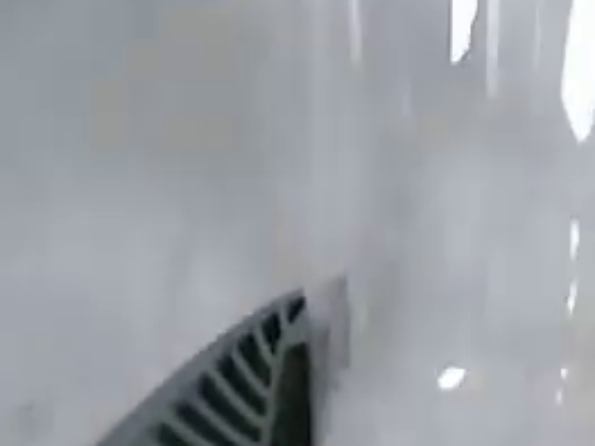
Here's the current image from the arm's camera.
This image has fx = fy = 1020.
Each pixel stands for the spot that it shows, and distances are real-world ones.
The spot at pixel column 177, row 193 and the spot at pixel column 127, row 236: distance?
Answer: 1.0cm
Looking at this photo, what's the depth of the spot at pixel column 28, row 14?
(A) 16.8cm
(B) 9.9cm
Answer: A
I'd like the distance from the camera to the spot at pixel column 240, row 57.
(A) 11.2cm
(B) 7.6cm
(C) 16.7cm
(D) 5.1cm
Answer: C
